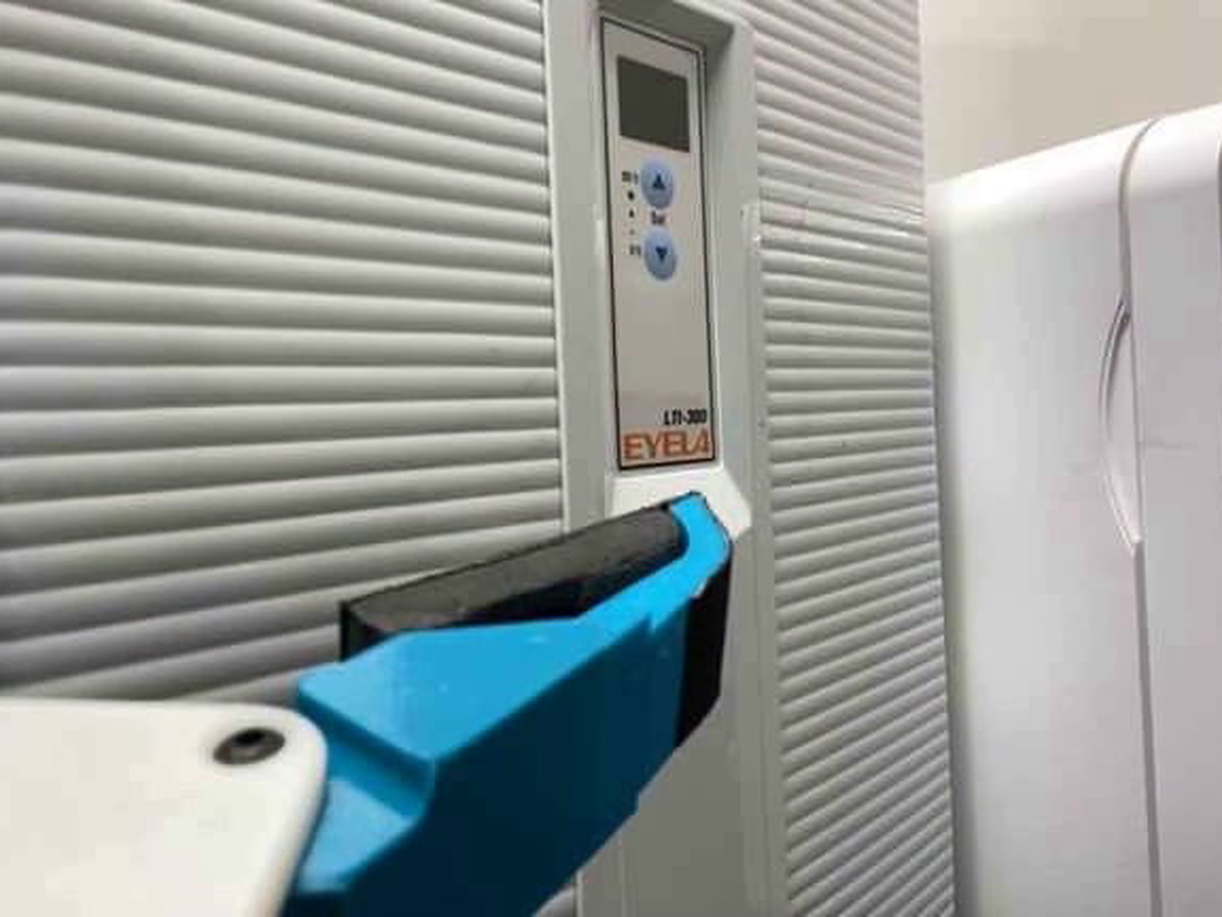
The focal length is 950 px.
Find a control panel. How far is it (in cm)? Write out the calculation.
Pixel: (660, 302)
Opposite edges: (649, 35), (666, 463)
Span in pixels = sqrt((666 - 649)^2 + (463 - 35)^2) = 428 px
True span ≈ 11.1 cm
Depth = focal length * true span / span in pixels = 950 * 11.1 / 428 = 24.6 cm
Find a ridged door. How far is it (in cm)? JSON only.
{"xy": [251, 323], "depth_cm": 17.3}
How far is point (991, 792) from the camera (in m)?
0.332
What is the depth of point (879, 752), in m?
0.308
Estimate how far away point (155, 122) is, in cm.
16.3
